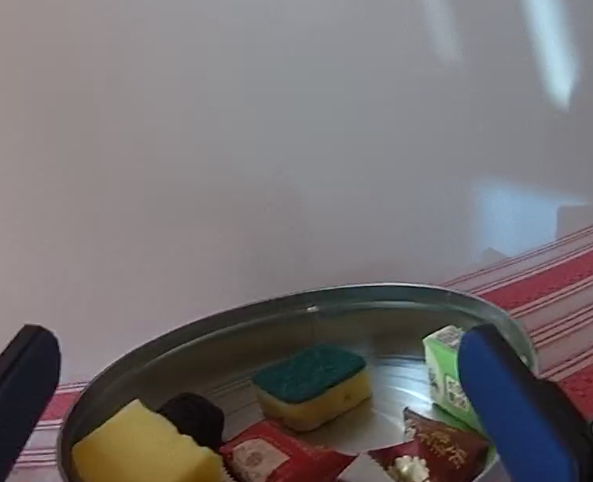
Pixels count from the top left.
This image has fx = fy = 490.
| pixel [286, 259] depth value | 46.6 centimetres |
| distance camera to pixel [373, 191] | 47.0 centimetres |
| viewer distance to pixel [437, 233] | 49.4 centimetres |
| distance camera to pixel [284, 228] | 45.9 centimetres |
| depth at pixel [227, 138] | 43.2 centimetres |
